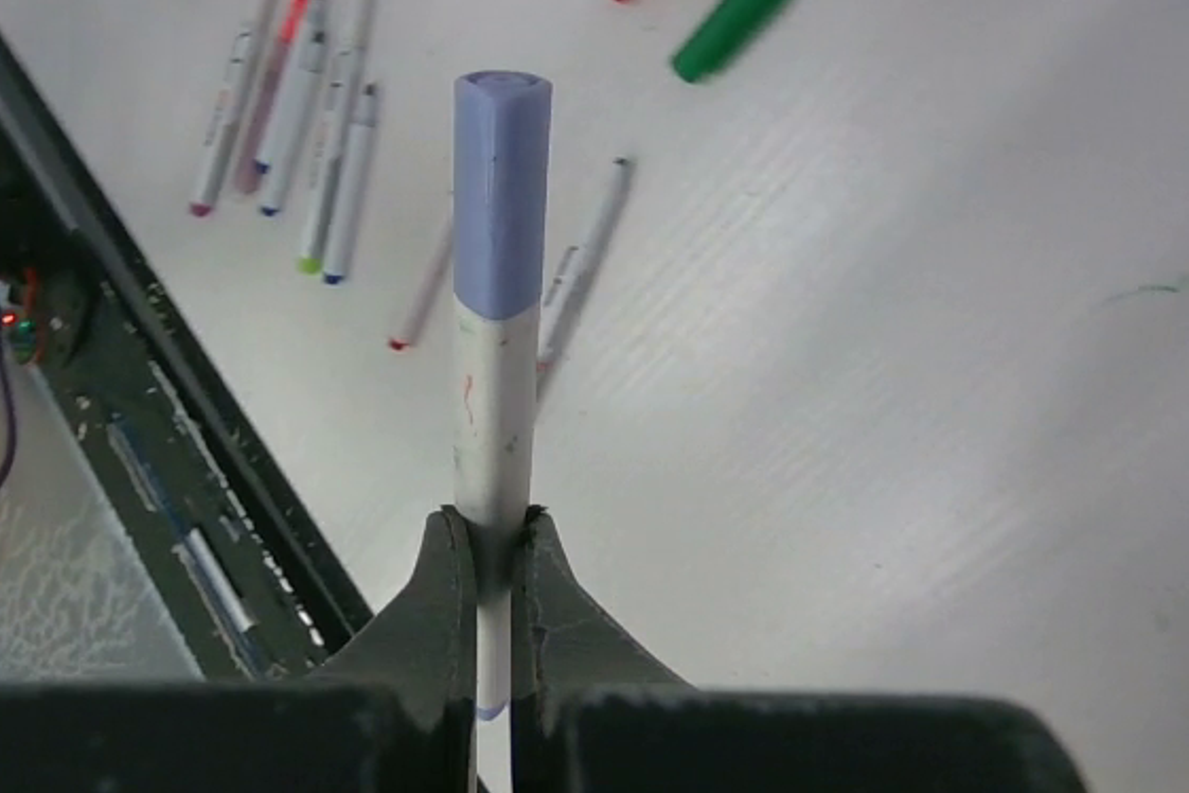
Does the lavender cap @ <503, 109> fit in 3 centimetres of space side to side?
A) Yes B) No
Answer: A
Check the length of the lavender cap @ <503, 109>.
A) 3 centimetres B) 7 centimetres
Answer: A
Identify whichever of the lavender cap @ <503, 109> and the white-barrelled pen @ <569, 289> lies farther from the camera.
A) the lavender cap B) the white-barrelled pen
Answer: B
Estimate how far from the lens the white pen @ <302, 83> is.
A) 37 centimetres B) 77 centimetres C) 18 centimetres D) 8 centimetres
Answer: A
